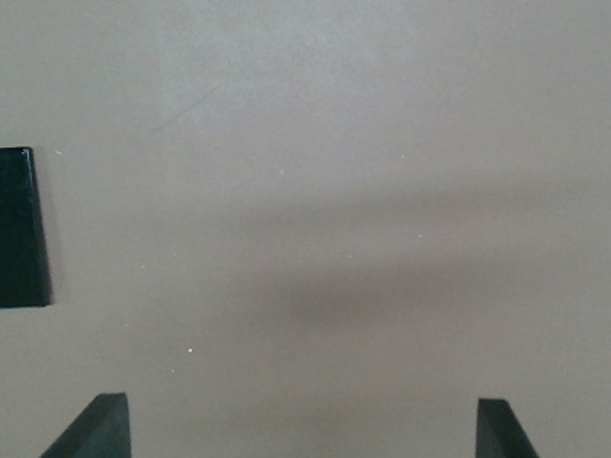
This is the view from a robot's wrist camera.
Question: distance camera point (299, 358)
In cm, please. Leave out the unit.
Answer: 61.1

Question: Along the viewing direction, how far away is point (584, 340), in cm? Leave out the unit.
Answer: 59.5

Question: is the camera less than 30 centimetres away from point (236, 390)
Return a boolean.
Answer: False

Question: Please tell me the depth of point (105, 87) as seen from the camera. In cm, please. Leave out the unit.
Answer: 56.2

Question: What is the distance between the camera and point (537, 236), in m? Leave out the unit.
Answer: 0.574

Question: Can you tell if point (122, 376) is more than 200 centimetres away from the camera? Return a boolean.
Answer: False

